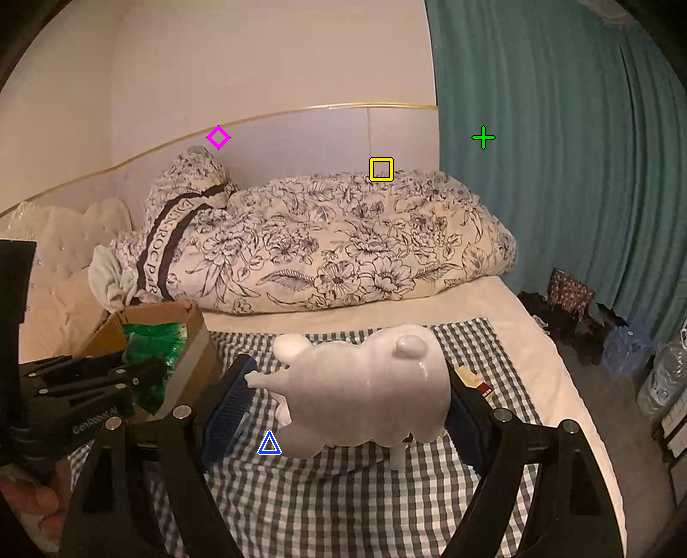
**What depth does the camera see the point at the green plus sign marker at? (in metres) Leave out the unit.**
1.042

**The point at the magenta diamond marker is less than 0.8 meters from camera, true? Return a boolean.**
False

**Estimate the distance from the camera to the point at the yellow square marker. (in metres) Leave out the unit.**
1.148

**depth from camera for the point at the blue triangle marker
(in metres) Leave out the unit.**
0.332

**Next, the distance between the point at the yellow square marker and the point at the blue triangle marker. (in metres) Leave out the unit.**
1.168

